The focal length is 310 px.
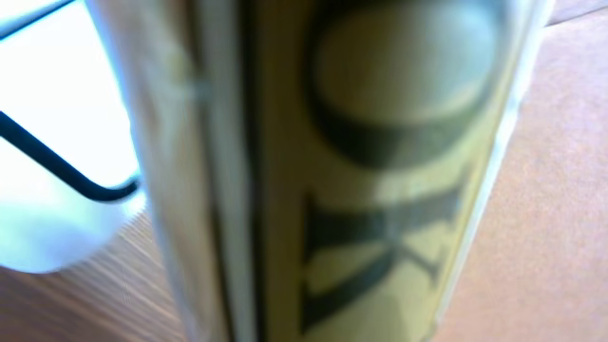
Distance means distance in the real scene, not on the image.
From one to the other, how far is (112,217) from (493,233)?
0.29m

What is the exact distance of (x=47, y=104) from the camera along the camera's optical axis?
11.4cm

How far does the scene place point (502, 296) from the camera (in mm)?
323

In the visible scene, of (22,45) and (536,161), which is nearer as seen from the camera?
(22,45)

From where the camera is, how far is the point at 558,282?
290 mm

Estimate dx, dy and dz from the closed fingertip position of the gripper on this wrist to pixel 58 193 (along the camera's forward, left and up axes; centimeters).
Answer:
(2.2, 9.3, 2.6)

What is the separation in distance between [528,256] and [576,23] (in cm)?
20.3

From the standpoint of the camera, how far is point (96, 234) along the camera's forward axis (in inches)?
5.03

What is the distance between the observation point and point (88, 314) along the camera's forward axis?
16.8 cm

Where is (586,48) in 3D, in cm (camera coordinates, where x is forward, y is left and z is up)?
(17.4, -16.2, 6.9)

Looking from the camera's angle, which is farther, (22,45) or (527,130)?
(527,130)

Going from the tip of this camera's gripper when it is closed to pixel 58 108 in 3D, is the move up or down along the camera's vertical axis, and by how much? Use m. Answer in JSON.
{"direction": "up", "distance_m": 0.058}

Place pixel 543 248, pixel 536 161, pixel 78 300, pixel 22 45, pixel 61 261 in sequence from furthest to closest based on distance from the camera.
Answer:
1. pixel 543 248
2. pixel 536 161
3. pixel 78 300
4. pixel 61 261
5. pixel 22 45

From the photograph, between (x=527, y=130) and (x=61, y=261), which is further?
(x=527, y=130)

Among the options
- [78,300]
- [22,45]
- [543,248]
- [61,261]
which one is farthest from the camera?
[543,248]

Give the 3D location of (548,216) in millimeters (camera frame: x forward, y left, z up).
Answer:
(247, -201, -38)

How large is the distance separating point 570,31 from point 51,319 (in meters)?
0.32

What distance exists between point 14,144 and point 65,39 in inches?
1.72

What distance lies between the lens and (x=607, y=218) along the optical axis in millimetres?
236

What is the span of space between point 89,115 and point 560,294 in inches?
16.01

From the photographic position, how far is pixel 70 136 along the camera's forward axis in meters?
0.12

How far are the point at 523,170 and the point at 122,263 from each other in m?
0.29

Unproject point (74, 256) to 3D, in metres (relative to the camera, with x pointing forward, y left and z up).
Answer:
(0.133, 0.099, -0.038)

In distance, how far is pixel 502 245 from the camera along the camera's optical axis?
27.9cm

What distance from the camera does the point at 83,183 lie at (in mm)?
122

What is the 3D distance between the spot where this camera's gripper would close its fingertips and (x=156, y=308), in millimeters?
153

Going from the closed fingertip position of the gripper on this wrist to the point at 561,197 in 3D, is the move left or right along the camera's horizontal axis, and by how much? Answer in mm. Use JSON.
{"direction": "right", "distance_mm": 200}
